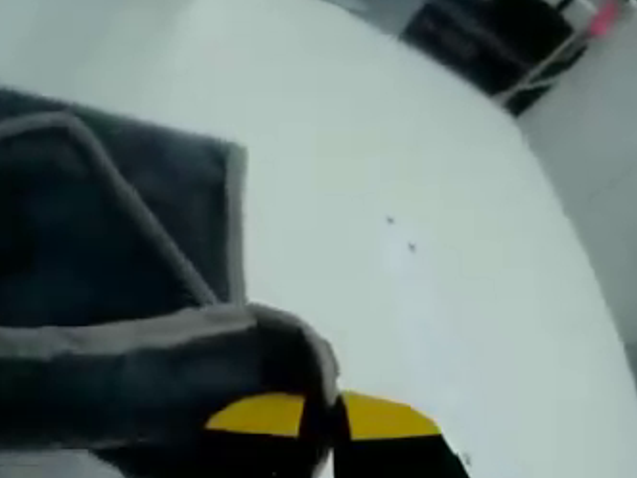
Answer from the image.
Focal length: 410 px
The estimated depth of the point at column 104, row 421 from the camera is 10.5 cm.
Of the point at column 373, row 344 and the point at column 484, row 45, the one sitting further away is the point at column 484, row 45.
The point at column 396, row 106 has a depth from the camera of 53.1 cm.
Between the point at column 154, row 198 and the point at column 382, row 296, the lens is nearest to the point at column 154, row 198.
